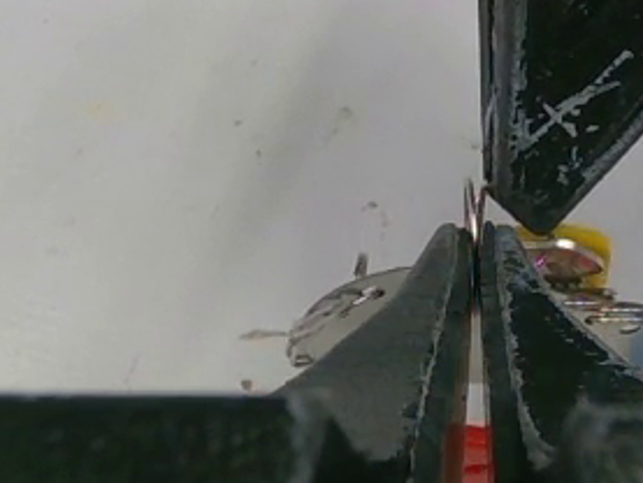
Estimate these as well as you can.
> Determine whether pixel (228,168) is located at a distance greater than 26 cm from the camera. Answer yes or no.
yes
